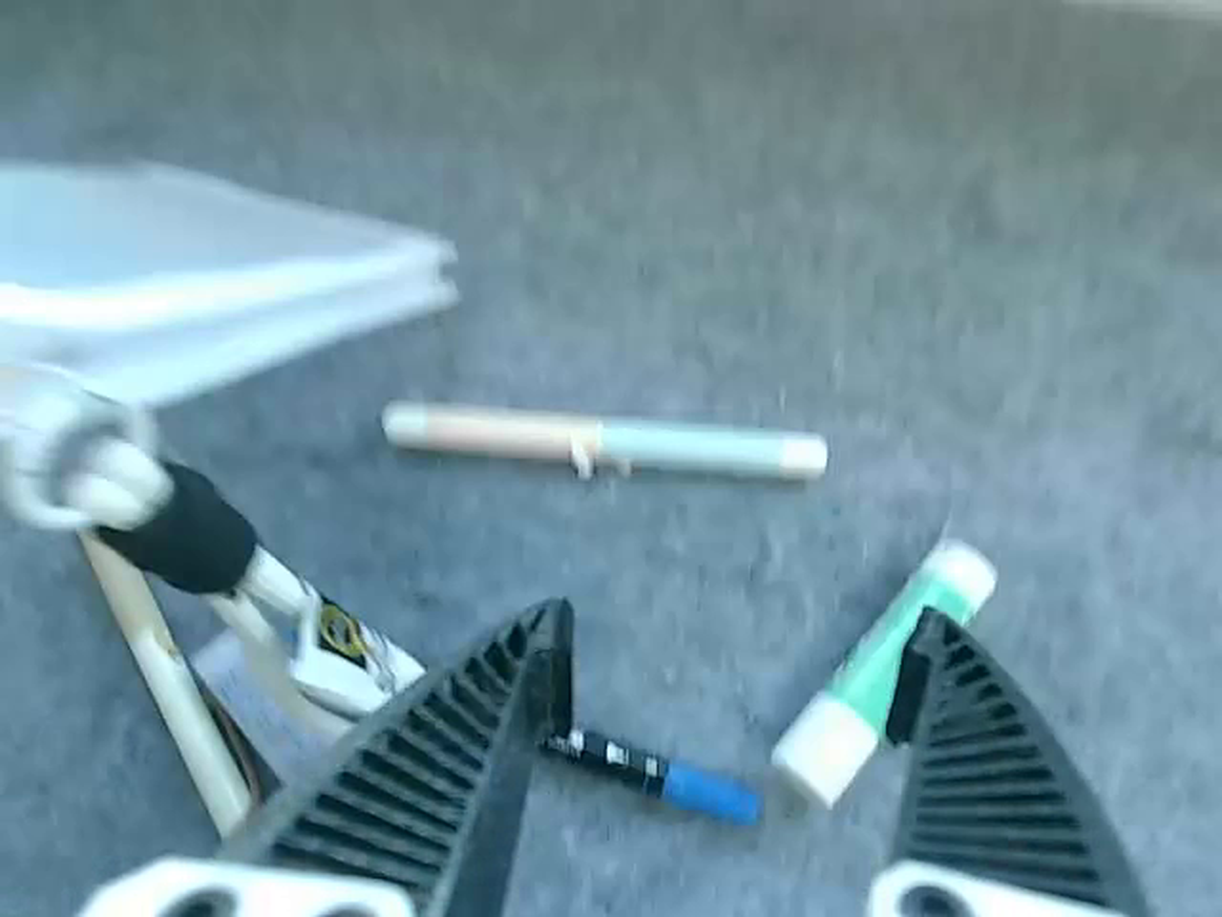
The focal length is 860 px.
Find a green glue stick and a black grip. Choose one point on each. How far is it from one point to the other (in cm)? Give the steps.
Green glue stick: pixel (833, 736), depth ≈ 22.3 cm
Black grip: pixel (197, 543), depth ≈ 15.4 cm
Difference across the image ≈ 14.1 cm
Depth difference = 22.3 - 15.4 = 6.9 cm
Distance = sqrt(difference across the image^2 + depth difference^2) = sqrt(14.1^2 + 6.9^2) = 15.7 cm
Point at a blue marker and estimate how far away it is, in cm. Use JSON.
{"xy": [690, 788], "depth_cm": 22.7}
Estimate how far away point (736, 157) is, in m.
0.35
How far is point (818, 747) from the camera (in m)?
0.22
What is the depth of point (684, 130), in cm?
36.1
